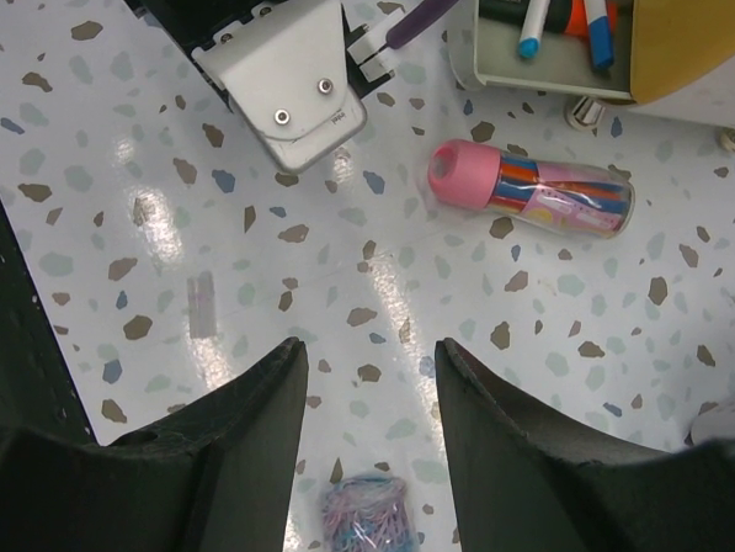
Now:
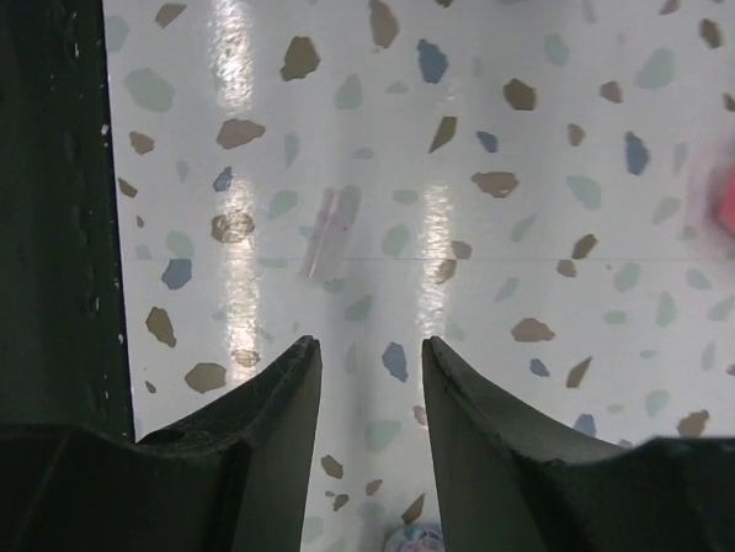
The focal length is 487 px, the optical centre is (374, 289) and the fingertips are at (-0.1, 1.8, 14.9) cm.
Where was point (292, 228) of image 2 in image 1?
[177, 313]
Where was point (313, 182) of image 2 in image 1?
[179, 279]
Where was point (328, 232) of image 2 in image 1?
[199, 306]
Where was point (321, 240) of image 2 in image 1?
[197, 312]
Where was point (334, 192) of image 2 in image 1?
[193, 280]
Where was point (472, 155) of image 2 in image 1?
[272, 223]
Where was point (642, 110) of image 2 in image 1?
[366, 156]
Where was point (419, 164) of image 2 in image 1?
[241, 242]
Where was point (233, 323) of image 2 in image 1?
[160, 390]
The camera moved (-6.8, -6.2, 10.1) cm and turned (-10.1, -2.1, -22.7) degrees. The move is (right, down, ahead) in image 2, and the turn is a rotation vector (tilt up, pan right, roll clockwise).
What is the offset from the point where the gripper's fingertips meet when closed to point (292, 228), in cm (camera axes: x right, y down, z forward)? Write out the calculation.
In image 1: (177, 313)
Lens distortion: small
Without the rotation = (177, 313) rotated by (10.1, 2.1, 22.7) degrees = (216, 154)
Parallax in x = 216 - 292 = -76 px
Pixels from centre = 216 - 374 = -158 px
Depth = (focal length * move right - pixels from centre * move ahead) / parallax = (487 * (-6.8) - (-158) * 10.1) / (-76) = (-3311.6 - (-1595.8)) / (-76) = -1715.8 / (-76) = 22.6 cm
Right of the camera = (x - centre x) * depth / focal length = (292 - 374) * 22.6 / 487 = -3.8 cm
Down from the camera = (y - centre y) * depth / focal length = (228 - 289) * 22.6 / 487 = -2.8 cm
From the fingertips = (right, down, depth) - fingertips = (-3.8, -2.8, 22.6) - (-0.1, 1.8, 14.9) = (-3.7, -4.6, 7.7) cm
Is that point where the fingertips would close? no
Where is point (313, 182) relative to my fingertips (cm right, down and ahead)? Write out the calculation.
In image 1: (179, 279)
Lens distortion: small
Without the rotation = (179, 279) rotated by (10.1, 2.1, 22.7) degrees = (229, 122)
Parallax in x = 229 - 313 = -84 px
Pixels from centre = 229 - 374 = -145 px
Depth = (focal length * move right - pixels from centre * move ahead) / parallax = (487 * (-6.8) - (-145) * 10.1) / (-84) = (-3311.6 - (-1464.5)) / (-84) = -1847.1 / (-84) = 22.0 cm
Right of the camera = (x - centre x) * depth / focal length = (313 - 374) * 22.0 / 487 = -2.8 cm
Down from the camera = (y - centre y) * depth / focal length = (182 - 289) * 22.0 / 487 = -4.8 cm
From the fingertips = (right, down, depth) - fingertips = (-2.8, -4.8, 22.0) - (-0.1, 1.8, 14.9) = (-2.7, -6.6, 7.1) cm
Is that point where the fingertips would close? no
